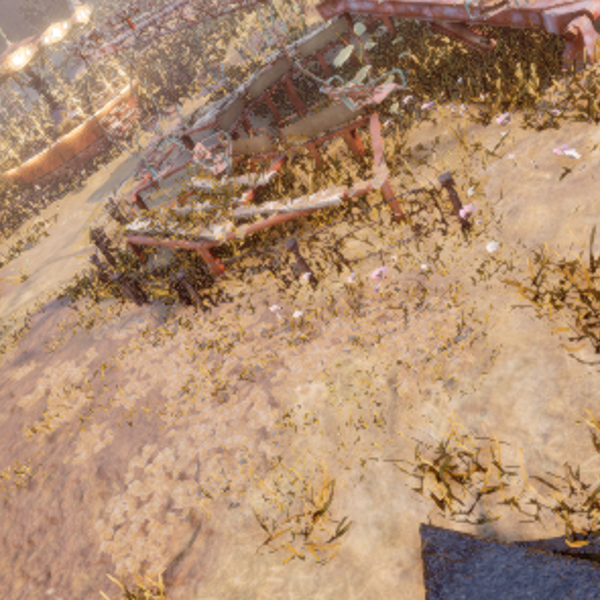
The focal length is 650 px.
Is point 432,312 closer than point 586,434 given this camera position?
No

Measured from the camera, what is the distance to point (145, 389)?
8.77m

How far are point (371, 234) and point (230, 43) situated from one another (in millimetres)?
24481

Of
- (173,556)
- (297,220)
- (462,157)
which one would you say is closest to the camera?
(173,556)

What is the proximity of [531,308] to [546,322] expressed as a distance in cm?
28

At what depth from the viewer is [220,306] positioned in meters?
9.77

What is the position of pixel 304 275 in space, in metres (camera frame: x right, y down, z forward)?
(0.00, -0.29, 8.63)

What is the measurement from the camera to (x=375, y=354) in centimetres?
702

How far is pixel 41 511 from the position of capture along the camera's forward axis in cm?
791

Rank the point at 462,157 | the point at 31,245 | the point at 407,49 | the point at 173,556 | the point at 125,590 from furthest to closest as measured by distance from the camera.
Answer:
the point at 31,245 → the point at 407,49 → the point at 462,157 → the point at 173,556 → the point at 125,590

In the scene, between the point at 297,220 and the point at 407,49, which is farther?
the point at 407,49

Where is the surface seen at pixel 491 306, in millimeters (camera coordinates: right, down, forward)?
(1790, 89, 6659)

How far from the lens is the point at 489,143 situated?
9724 mm

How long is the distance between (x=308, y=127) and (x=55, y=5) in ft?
198

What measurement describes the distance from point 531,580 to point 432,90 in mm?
9081

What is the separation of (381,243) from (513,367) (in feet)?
10.8

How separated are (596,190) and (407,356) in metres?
2.80

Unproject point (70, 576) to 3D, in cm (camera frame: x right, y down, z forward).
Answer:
(-263, 317, 692)

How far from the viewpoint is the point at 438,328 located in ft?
21.9

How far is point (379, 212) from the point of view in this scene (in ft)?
30.8

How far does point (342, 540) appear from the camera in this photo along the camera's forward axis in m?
5.67

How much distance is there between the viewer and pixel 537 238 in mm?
7362

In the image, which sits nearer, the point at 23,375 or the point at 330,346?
the point at 330,346
